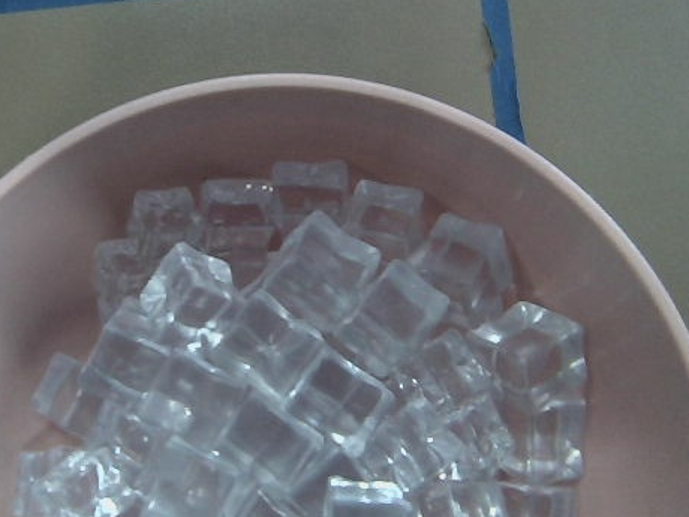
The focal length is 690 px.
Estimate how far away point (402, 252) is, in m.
0.200
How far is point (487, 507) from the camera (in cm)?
19.6
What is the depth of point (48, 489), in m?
0.199
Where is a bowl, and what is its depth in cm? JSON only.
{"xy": [2, 297], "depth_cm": 19.2}
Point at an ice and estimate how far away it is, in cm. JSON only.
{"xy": [400, 309], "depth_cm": 19.9}
